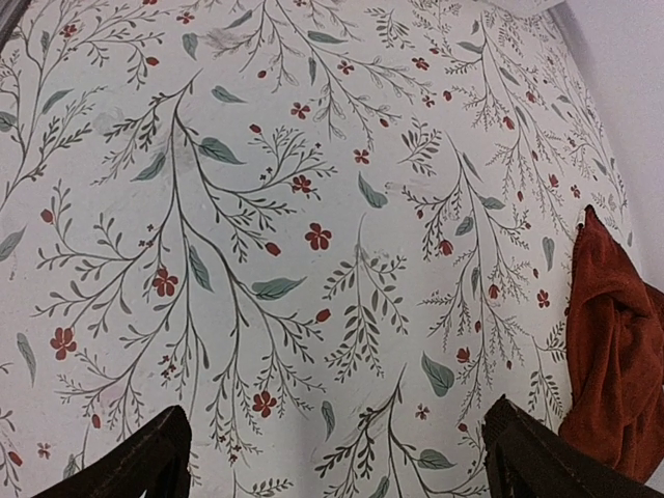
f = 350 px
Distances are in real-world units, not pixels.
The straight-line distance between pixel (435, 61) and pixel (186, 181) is 24.8 cm.
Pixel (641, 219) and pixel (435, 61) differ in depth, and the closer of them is pixel (435, 61).
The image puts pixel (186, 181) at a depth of 20.1 cm.
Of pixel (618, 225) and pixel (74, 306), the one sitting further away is pixel (618, 225).
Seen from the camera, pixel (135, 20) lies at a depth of 21.6 cm.
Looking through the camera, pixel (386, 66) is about 27.3 cm away.
